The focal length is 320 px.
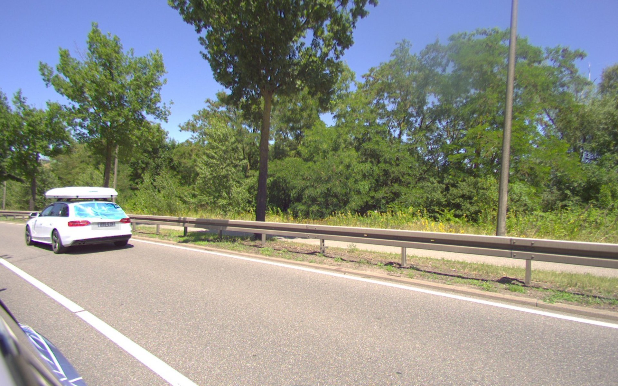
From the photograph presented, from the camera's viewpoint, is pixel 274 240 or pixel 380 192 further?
pixel 380 192

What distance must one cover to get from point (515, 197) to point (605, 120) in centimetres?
935

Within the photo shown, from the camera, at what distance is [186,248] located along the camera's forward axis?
9.40 m

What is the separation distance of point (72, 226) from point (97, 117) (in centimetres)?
1150

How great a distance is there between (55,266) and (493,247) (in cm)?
861

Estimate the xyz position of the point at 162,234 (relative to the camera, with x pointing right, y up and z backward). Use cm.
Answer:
(-546, -162, -1237)

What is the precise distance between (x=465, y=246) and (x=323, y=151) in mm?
15429

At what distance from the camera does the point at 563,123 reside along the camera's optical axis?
20914mm

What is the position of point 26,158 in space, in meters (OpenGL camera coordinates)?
(-20.67, 2.43, -23.89)

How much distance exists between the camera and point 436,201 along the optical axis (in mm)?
17731

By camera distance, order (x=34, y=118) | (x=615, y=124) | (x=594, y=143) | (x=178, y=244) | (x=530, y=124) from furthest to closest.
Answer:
(x=34, y=118) > (x=594, y=143) > (x=615, y=124) > (x=530, y=124) > (x=178, y=244)

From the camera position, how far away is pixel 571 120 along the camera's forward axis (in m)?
18.0

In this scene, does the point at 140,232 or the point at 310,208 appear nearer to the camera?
the point at 140,232

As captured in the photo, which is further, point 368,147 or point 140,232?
point 368,147

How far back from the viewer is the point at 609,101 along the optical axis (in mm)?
19905

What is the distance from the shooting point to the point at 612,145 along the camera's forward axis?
17736 millimetres

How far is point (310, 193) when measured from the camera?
17838mm

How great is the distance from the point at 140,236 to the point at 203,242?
1934 mm

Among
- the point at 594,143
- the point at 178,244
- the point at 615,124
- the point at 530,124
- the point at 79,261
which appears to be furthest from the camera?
the point at 594,143

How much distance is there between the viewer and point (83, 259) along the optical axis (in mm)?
7786

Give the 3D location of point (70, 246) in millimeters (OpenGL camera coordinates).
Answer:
(-5809, -1322, -7960)

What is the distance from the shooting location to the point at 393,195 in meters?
18.7

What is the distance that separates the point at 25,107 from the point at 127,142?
13151mm
